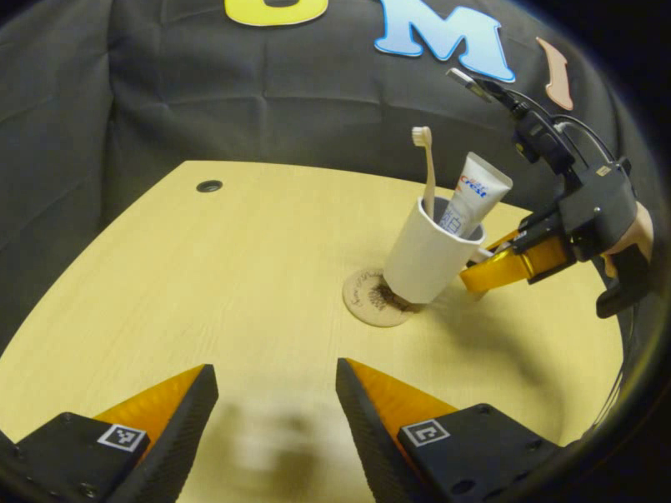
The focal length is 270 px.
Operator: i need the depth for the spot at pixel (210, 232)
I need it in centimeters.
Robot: 39.7 cm
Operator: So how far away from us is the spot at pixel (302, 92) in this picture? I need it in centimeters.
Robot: 63.4 cm
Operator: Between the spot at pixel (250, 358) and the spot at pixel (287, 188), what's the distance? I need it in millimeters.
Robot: 420 mm
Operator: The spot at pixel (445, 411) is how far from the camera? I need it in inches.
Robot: 3.5 in
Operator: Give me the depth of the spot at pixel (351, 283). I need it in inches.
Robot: 13.8 in
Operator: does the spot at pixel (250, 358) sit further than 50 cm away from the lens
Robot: nope
